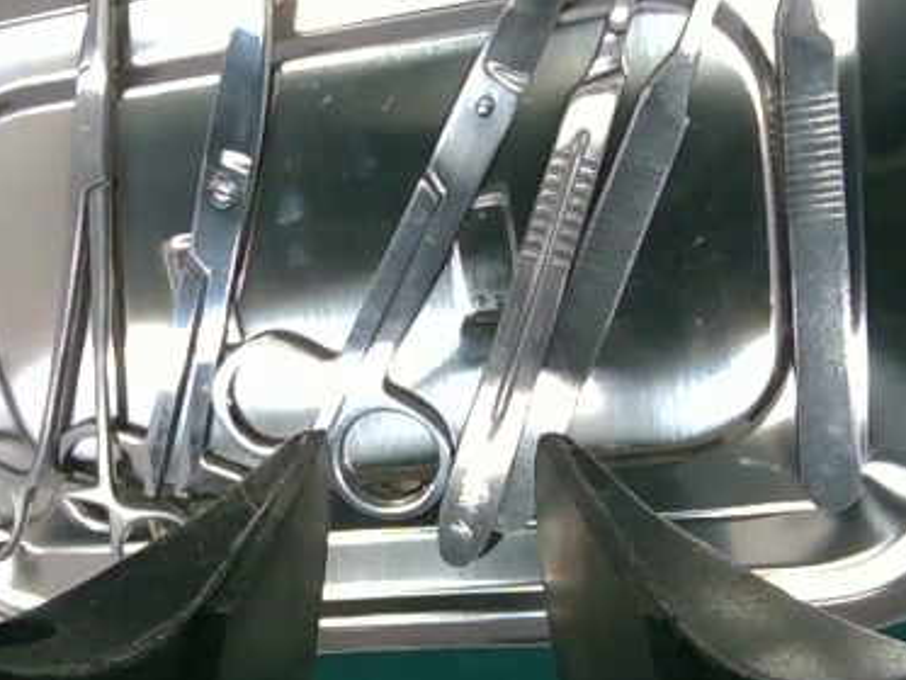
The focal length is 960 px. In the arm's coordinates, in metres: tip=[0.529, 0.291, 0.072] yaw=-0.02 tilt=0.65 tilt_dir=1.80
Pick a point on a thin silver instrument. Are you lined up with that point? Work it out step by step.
Thin silver instrument: at (499, 414)
Where the gripper would land if lowered vertically: (478, 369)
Error right in the image ≈ 0.004 m
Error up in the image ≈ -0.010 m
Image right, in the arm's axes = (cos(yaw), sin(yaw)) = (cos(-0.02), sin(-0.02)) = (1.000, -0.020)
Image up, in the arm's axes = (-sin(yaw), cos(yaw)) = (0.020, 1.000)
Move = error right × image right + error up × image up = 0.004 × (1.000, -0.020) + (-0.010) × (0.020, 1.000) = (0.004, -0.010) m
New position = tip + move = (0.529, 0.291) + (0.004, -0.010) = (0.533, 0.281) m
Length of the move = √(0.004² + (-0.010)²) = 0.011 m
Lined up (within 0.02 m)? 0.011 < 0.02, so yes
